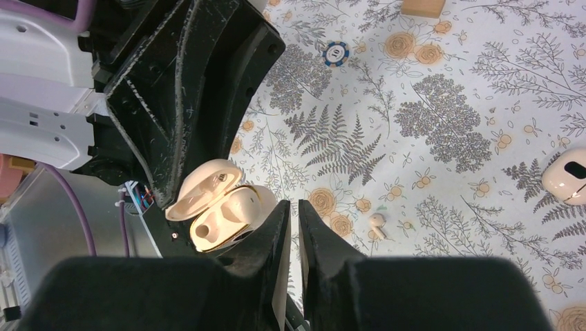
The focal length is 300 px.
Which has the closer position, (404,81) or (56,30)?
(56,30)

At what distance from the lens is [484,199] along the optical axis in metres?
0.331

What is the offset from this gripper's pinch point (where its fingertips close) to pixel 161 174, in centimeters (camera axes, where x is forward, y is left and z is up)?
(1.7, 7.4, 1.5)

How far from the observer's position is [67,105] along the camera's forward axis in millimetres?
678

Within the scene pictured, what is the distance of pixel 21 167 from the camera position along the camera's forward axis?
68.7 cm

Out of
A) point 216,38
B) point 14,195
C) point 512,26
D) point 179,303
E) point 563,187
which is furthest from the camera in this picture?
point 14,195

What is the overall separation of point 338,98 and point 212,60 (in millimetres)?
258

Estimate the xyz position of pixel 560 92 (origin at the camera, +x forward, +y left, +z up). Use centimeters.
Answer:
(32.1, -28.7, 8.4)

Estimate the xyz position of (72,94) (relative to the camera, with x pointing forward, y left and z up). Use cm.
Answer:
(66.3, 50.1, 16.8)

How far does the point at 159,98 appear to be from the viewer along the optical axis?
0.178 metres

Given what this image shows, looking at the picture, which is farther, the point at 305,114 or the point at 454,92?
the point at 305,114

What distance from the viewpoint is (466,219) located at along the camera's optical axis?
33.5 cm

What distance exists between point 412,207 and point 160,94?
0.300m

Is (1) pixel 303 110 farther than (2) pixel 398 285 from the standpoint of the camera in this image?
Yes

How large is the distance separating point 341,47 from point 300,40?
7.1cm

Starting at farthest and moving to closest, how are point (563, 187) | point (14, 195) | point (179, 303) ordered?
point (14, 195) > point (563, 187) > point (179, 303)

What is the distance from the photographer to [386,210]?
371mm

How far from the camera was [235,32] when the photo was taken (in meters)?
0.187

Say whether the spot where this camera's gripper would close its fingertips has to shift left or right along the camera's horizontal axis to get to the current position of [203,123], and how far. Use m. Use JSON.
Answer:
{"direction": "left", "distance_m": 0.059}

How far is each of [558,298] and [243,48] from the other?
0.371m

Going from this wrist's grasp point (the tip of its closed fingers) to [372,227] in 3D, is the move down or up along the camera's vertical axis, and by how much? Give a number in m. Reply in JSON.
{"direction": "down", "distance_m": 0.055}

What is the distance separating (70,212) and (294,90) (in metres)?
0.548

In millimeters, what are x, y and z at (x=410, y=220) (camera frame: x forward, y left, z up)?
(358, -138, -62)

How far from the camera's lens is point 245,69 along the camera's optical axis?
7.49 inches

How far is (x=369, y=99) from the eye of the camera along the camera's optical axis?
406 mm

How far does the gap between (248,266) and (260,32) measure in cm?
16.1

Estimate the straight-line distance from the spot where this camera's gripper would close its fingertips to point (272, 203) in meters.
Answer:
0.029
